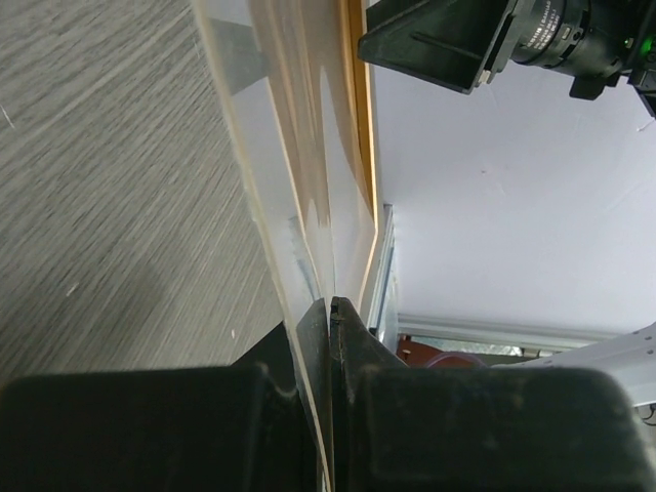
- Estimate the real-world distance between the point at (25, 41) and the point at (511, 464). No need to be exact. Tell me briefly.
- Around 113mm.
- Please tell me the depth of the point at (520, 200) as seen from the camera. No need to be exact. Answer in a sentence.
- That's 619mm.
- What depth would a depth sensor at the camera report for the point at (511, 464)? No need to be exact. Tell me briefly.
- Somewhere near 30mm.
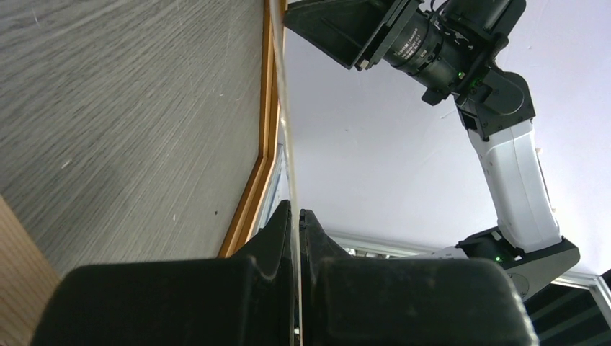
- Estimate the real-world distance between the point at (240, 169) and the point at (225, 243). No need to be exact. Tell me briefly.
- Around 77mm.
- Please tell me the depth of the point at (235, 114) as seen from the camera. No need to be exact. Answer in a sentence.
- That's 270mm.
- What depth would a depth sensor at the camera report for the point at (502, 41)? No need to be exact. Tell me briefly.
- Somewhere near 326mm.
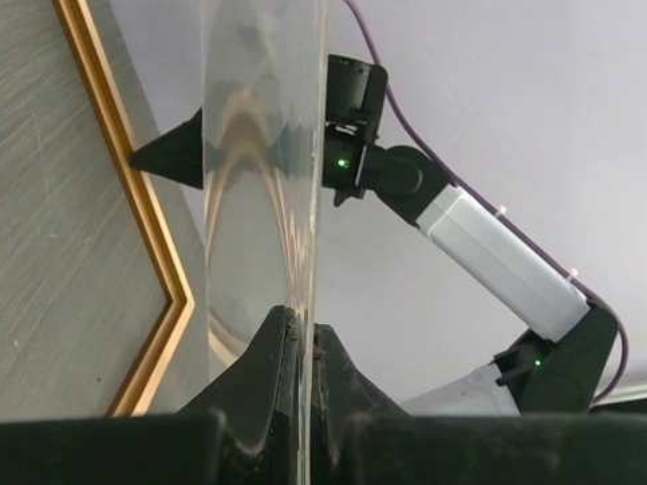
- Estimate the real-world distance between the point at (432, 480) and the point at (458, 153). No need to be exact. Tell me briefly.
- Around 763mm.
- Please tell me the depth of the point at (458, 153) as seen from the camera. No need to be exact. Answer in a sentence.
- That's 764mm.
- What depth would a depth sensor at the camera report for the point at (338, 60)? No need to be exact. Tell me briefly.
- Somewhere near 529mm.
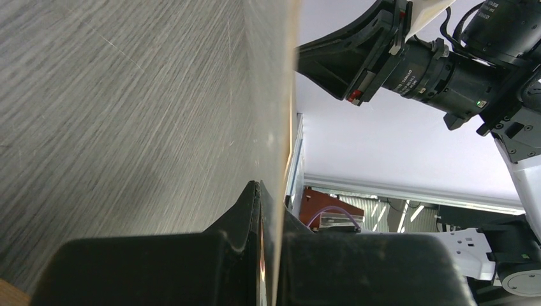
- Estimate the real-world distance between the point at (101, 108) and the point at (37, 185). No need to be exact. Tell me briefly.
- Around 33mm.
- Please tell me the depth of the point at (108, 116) as seen from the camera. No need to be exact. Answer in a sentence.
- That's 102mm.
- What depth would a depth sensor at the camera report for the point at (337, 101)? No need to be exact. Tell me briefly.
- Somewhere near 625mm.
